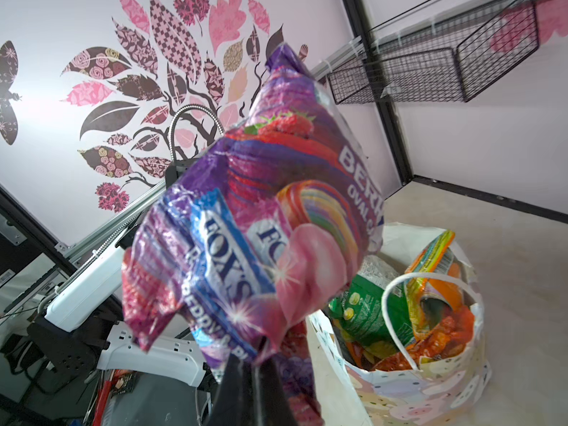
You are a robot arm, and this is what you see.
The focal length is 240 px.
range to pixel (145,307): 2.8 inches
measured depth of pixel (16,169): 19.8 inches
distance between pixel (221,181) and pixel (145,307): 1.7 inches
sensor-to-pixel (107,381) distance: 29.7 inches
camera depth of pixel (221,181): 2.9 inches
pixel (68,192) / pixel (120,36) distance: 15.3 inches
more remote of pixel (178,355) and pixel (68,192): Pixel (68,192)
pixel (120,36) z distance from camera: 20.2 inches
